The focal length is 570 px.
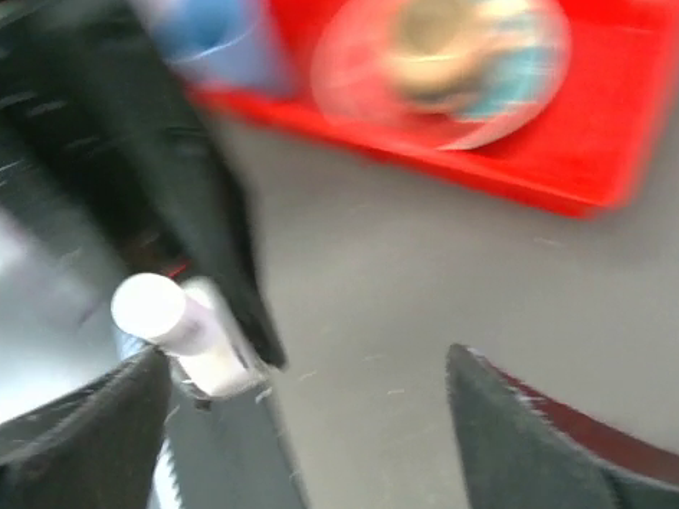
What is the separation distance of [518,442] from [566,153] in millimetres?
482

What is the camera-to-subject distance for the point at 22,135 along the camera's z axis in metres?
0.154

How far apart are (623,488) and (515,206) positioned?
48.0 centimetres

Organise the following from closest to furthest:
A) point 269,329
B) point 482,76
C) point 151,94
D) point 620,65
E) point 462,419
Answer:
1. point 462,419
2. point 151,94
3. point 269,329
4. point 482,76
5. point 620,65

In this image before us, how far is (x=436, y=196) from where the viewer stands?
54.4cm

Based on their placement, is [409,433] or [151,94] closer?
[151,94]

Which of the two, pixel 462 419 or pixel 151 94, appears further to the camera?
pixel 151 94

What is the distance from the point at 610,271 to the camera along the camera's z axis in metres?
0.480

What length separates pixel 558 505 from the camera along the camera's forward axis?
0.079m

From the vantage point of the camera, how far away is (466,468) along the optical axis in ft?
0.419

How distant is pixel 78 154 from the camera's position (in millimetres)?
176

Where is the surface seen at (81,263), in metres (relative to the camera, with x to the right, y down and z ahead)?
(-0.077, 0.003, 0.165)

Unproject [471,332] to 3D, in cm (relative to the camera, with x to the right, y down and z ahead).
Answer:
(11.4, 6.9, 49.2)

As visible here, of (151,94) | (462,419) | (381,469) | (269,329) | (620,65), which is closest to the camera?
(462,419)

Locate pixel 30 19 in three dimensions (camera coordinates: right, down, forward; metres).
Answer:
(-0.078, -0.060, 0.142)

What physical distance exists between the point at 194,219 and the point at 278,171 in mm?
439

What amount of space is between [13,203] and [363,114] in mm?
449

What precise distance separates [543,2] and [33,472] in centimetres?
63.4

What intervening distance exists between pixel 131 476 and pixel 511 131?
1.666ft

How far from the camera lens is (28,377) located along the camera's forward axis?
1.947 feet

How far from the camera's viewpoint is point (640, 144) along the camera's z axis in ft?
1.410

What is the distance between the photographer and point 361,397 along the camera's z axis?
1.629 ft
